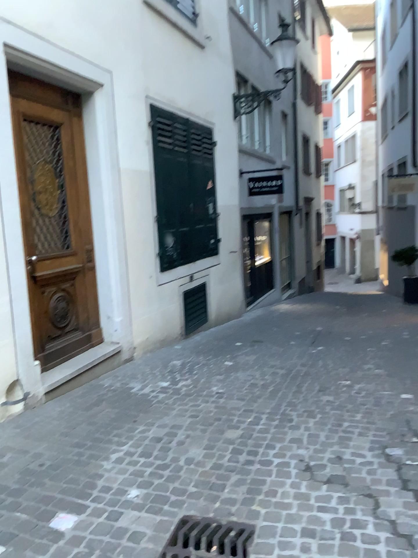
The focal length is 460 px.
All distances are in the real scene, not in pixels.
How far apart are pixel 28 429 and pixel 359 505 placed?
7.14ft

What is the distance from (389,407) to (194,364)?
203 centimetres

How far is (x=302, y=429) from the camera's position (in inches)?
122

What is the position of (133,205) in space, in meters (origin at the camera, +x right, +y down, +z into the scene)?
(-0.81, -0.73, 4.98)

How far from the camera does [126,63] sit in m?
4.79

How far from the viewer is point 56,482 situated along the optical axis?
2.53m

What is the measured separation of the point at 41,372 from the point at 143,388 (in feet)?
2.84

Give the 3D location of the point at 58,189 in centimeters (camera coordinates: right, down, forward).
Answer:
(-137, -76, 427)

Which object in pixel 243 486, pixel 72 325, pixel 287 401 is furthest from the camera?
pixel 72 325

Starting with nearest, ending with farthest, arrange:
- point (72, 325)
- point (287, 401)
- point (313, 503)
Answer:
1. point (313, 503)
2. point (287, 401)
3. point (72, 325)

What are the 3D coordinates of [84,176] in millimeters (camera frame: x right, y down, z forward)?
(-1237, -966, 4668)

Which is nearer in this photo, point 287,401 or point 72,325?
point 287,401

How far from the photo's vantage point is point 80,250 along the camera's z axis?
459 centimetres

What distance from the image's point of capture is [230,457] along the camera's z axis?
2.75 m

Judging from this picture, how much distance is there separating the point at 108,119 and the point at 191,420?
121 inches

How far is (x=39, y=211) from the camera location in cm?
400

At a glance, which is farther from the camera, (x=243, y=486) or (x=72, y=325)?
(x=72, y=325)

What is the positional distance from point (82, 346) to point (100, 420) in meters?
1.38

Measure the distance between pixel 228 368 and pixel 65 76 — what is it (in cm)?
309

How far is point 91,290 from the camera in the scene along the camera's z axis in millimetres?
4746

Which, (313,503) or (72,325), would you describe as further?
(72,325)

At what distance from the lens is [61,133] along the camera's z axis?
14.0 ft

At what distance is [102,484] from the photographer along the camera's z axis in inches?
98.7
